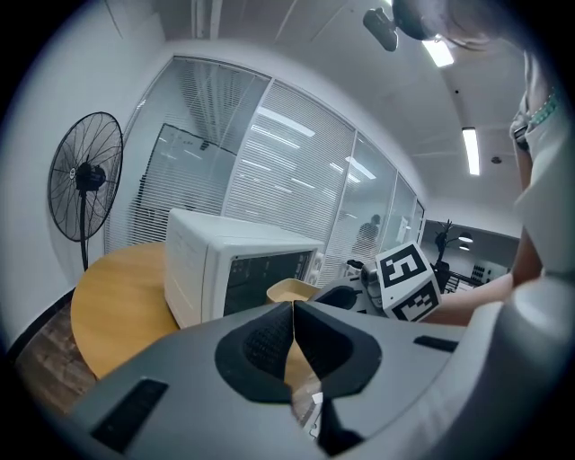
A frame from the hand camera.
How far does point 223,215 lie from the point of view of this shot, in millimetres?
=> 1000 millimetres
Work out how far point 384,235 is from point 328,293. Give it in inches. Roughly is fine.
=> 86 inches
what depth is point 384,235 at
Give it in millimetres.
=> 1851 millimetres
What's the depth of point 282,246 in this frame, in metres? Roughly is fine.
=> 0.25 metres
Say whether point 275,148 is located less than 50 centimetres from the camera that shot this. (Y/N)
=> N
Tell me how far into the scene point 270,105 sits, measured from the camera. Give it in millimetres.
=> 951 millimetres
